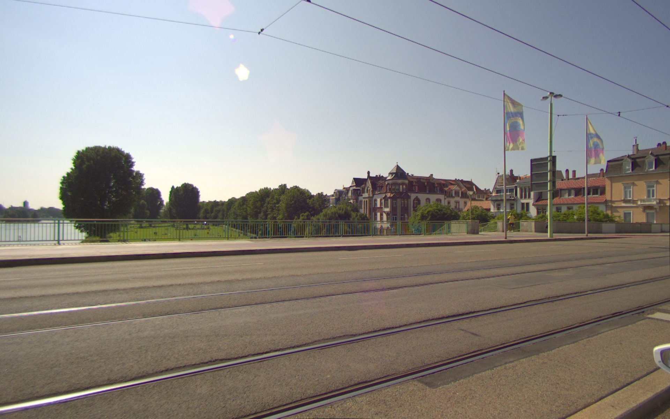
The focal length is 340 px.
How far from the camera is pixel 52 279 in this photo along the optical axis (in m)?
7.64

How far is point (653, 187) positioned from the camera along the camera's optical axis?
4882 cm

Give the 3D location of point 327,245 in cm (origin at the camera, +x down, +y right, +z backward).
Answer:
(153, -49, -1617)

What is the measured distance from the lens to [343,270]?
831 centimetres

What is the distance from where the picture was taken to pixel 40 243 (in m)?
13.9

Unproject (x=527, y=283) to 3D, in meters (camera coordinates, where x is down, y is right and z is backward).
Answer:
(1.40, 3.89, -7.03)

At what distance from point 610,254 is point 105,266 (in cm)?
1728

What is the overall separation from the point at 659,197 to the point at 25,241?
67441 mm

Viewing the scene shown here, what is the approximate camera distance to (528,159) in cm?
2830

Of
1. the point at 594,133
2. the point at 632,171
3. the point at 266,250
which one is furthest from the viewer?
the point at 632,171

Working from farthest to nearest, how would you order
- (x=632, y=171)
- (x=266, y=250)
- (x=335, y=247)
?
(x=632, y=171) → (x=335, y=247) → (x=266, y=250)

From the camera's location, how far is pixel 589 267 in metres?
9.66

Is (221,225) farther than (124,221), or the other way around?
(221,225)

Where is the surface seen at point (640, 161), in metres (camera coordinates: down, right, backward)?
(-7.16, 44.26, -50.13)

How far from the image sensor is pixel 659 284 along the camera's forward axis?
24.3 feet

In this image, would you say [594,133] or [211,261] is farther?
[594,133]

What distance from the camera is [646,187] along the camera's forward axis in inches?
1957

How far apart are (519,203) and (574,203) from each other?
18272 millimetres

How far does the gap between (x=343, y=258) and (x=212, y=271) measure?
4.47m

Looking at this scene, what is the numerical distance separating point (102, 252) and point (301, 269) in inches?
294

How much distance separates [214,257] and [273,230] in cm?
847

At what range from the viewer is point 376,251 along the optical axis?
14.4 meters

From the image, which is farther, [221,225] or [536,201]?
[536,201]
